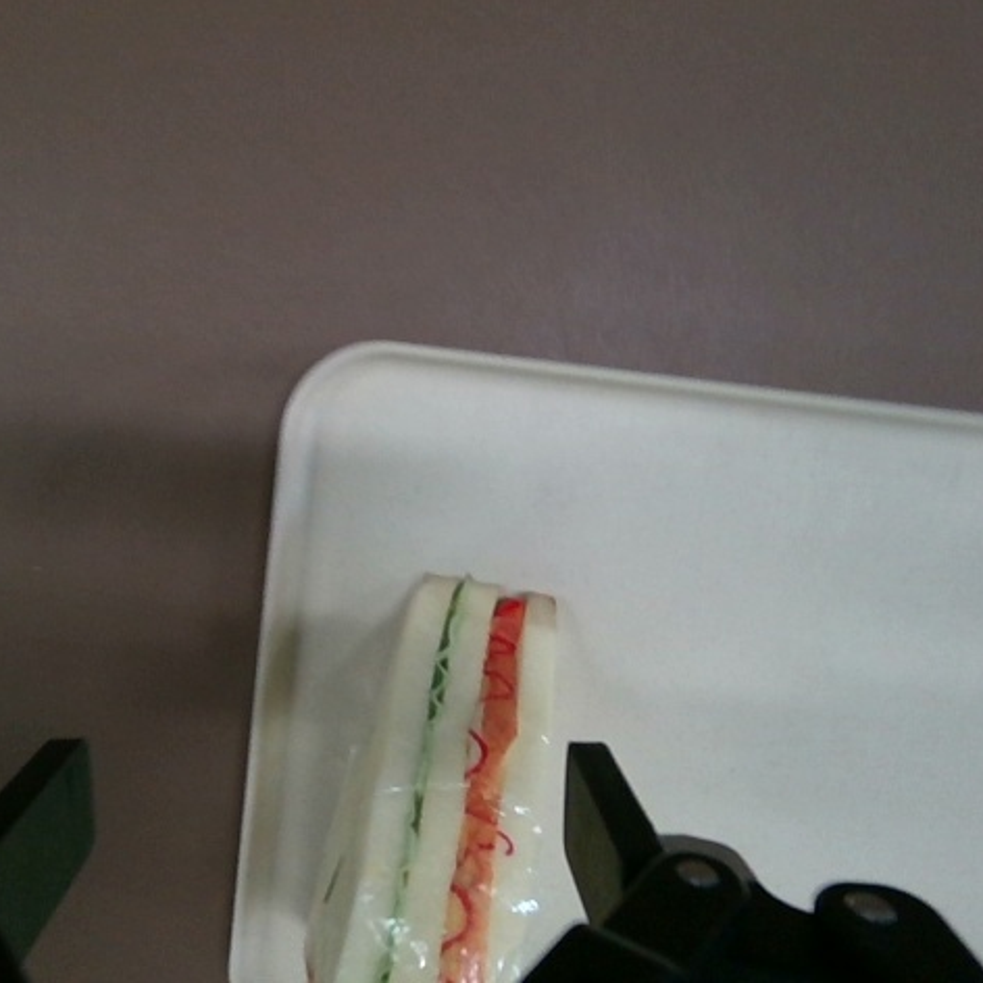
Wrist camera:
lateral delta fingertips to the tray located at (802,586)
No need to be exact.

right: 6 inches

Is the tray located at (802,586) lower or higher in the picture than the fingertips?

higher

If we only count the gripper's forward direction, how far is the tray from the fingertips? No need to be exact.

5 inches

